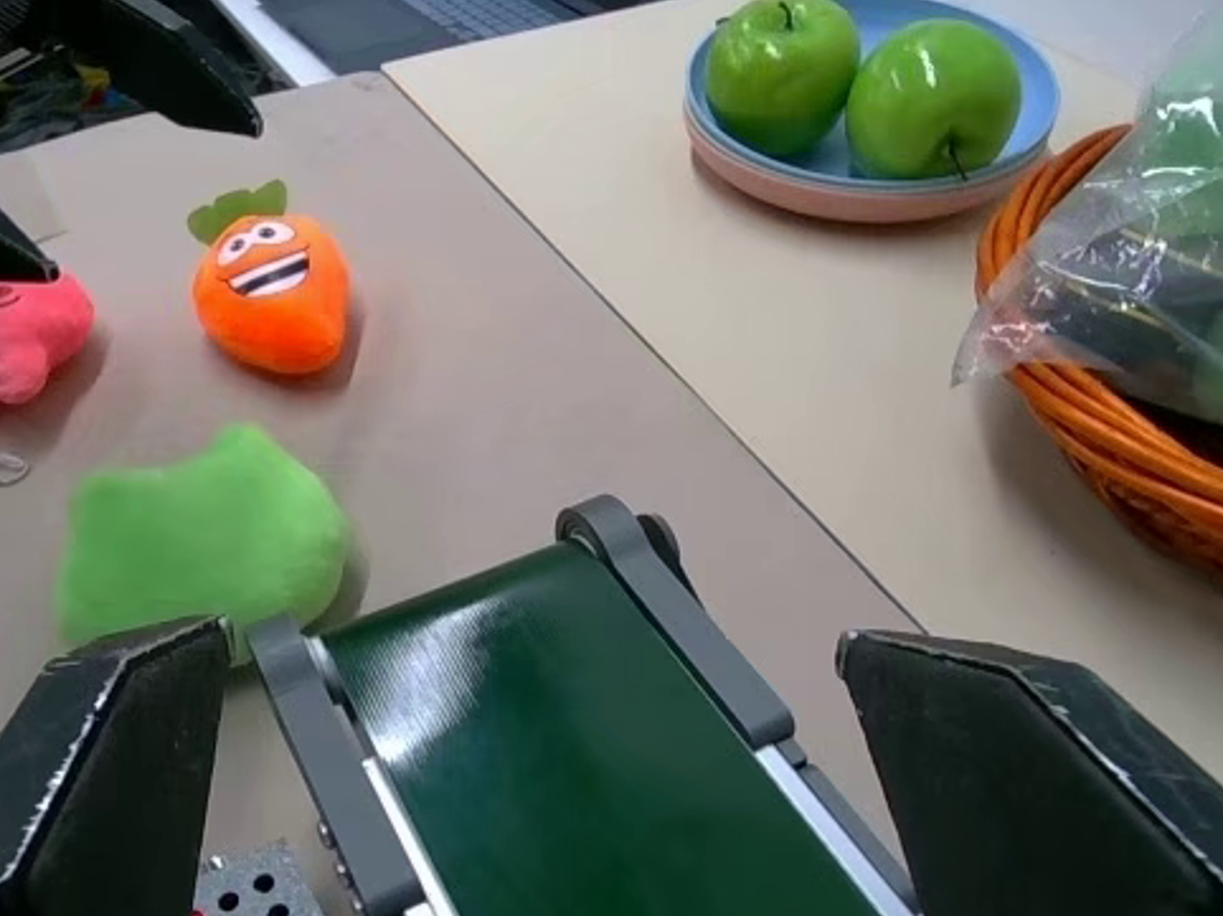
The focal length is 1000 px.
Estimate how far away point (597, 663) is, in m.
0.27
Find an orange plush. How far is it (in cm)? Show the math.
Position in the image: (270, 280)
Endpoints: (193, 282), (348, 277)
Size in the image = √((348 − 193)² + (282 − 277)²) = 155 px
Real size ≈ 6.8 cm
Distance = focal length × real size ÷ size in the image = 1000 × 6.8 ÷ 155 = 43.9 cm
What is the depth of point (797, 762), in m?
0.25
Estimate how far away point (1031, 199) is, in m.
0.40
